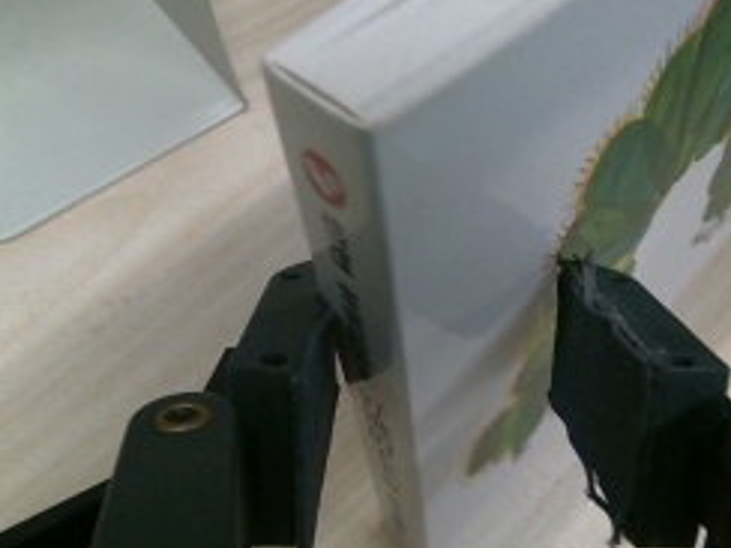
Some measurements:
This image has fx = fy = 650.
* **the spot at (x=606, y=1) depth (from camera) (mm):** 70
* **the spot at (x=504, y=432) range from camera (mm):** 134
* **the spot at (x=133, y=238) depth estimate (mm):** 179
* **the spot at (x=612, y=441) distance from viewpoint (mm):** 80
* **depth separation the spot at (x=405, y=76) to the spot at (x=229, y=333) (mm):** 114
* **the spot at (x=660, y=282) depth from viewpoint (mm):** 176
